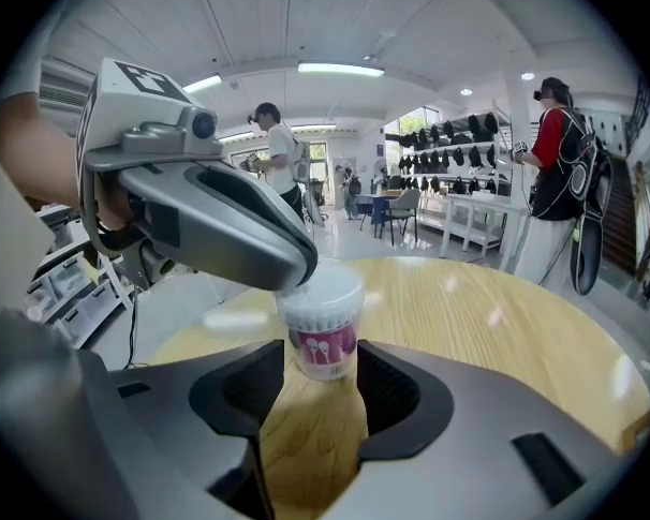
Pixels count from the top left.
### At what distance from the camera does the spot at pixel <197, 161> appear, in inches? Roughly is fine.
roughly 3 in

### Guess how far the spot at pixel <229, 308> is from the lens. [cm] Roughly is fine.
roughly 20 cm

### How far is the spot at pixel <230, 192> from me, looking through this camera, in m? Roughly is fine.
roughly 0.09 m

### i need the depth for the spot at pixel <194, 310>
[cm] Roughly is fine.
roughly 128 cm

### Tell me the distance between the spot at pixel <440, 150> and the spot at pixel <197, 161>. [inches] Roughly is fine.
roughly 121 in

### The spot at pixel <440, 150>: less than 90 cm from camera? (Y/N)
N

